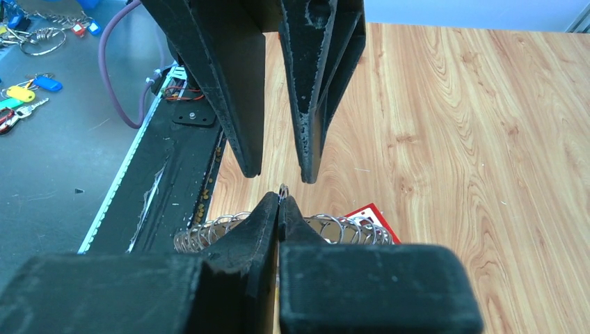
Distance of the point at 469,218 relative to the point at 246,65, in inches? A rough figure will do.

Roughly 15 inches in a straight line.

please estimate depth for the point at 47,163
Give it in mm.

The camera is 446 millimeters from the point at 47,163.

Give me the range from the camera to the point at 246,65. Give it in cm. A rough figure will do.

About 14 centimeters.

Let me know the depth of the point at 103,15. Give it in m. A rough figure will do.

0.66 meters or so.

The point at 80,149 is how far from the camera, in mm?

Looks like 460 millimeters.

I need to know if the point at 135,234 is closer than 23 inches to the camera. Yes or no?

yes

